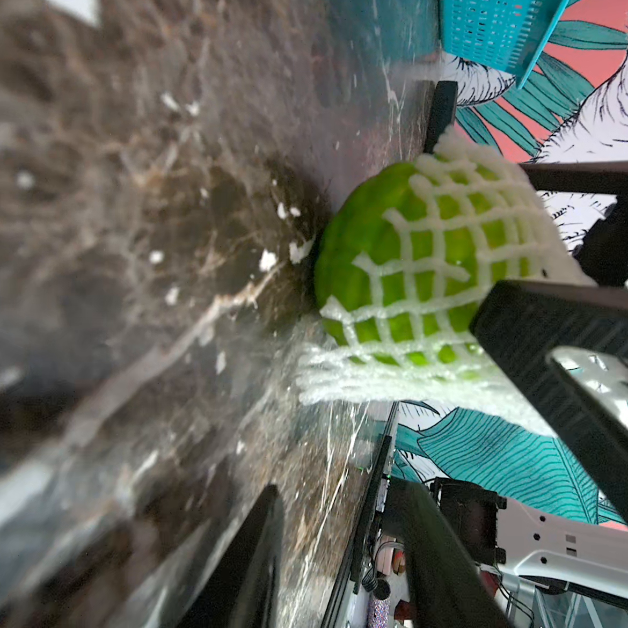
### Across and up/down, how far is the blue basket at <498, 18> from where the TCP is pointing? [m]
Right by 0.152 meters and up by 0.155 meters.

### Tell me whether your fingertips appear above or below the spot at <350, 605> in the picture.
Above.

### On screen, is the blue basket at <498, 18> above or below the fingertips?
Above.

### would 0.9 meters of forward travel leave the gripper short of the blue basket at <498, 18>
No.

